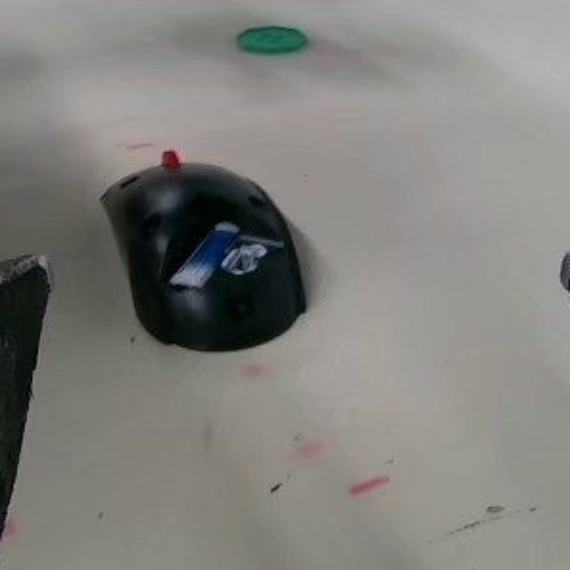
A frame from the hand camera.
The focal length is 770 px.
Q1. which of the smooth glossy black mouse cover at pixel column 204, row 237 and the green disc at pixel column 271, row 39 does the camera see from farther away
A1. The green disc

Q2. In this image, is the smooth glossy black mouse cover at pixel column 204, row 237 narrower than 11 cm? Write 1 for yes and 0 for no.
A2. 1

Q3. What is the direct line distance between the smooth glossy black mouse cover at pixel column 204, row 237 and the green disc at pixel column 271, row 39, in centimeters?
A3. Roughly 29.9 cm

